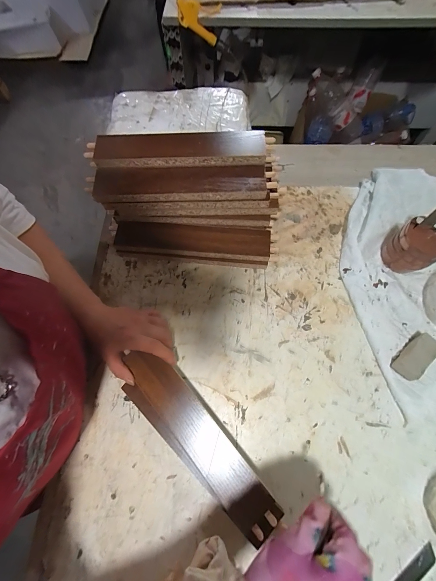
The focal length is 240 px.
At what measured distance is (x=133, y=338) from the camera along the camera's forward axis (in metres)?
0.330

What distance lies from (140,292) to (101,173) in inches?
7.60

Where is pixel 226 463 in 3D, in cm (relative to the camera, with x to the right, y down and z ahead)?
(1.0, 21.3, 29.2)

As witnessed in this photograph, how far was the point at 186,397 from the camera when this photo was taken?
325 millimetres

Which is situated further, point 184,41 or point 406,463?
point 184,41

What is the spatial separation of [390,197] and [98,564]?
67.5cm

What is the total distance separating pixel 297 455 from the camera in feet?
1.057

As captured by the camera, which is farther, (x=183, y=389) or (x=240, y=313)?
(x=240, y=313)

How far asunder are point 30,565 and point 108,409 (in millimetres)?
194

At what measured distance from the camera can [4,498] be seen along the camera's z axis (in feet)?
0.586

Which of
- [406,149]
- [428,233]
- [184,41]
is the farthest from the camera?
[184,41]

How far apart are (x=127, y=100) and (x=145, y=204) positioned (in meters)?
0.206

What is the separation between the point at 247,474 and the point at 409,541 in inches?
8.37

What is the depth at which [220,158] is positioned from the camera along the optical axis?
374mm

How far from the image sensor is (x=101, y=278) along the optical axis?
1.380 ft

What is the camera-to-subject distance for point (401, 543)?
0.946 feet

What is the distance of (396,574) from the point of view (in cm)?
27.8

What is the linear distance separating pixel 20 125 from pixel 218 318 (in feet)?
8.444

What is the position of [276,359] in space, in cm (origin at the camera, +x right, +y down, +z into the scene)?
(8.7, 10.4, 36.5)

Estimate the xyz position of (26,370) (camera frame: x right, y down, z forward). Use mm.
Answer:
(-176, 74, 220)

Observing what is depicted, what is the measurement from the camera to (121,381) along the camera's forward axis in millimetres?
359

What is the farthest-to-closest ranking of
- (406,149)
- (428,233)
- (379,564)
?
1. (406,149)
2. (428,233)
3. (379,564)

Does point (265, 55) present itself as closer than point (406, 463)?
No
